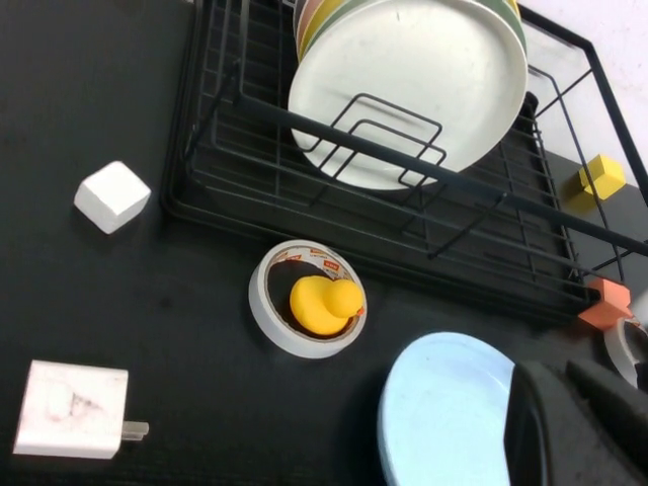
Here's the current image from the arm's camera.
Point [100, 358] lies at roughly 40 cm from the camera.
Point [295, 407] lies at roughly 45 cm from the camera.
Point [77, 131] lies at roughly 49 cm from the camera.
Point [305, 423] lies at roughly 44 cm from the camera.
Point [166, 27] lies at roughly 61 cm from the camera.
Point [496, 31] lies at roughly 48 cm from the camera.
